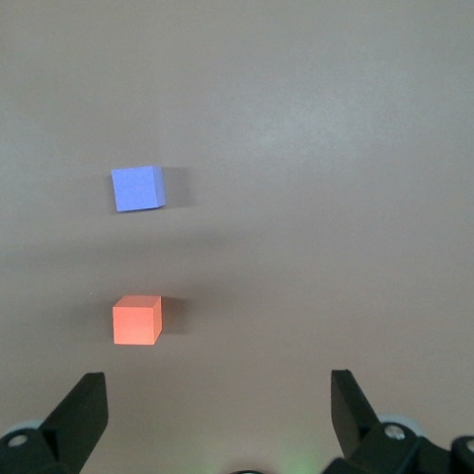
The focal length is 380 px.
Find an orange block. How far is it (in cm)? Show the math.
Location: (137, 321)
Edge pixels: (137, 295), (137, 344)
Apparent size = 344 - 295 = 49 px
Physical size ≈ 7.7 cm
Distance = focal length * physical size / apparent size = 380 * 7.7 / 49 = 59.7 cm
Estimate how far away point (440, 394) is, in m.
0.667
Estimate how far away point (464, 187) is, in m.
0.603
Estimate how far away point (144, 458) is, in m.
0.691
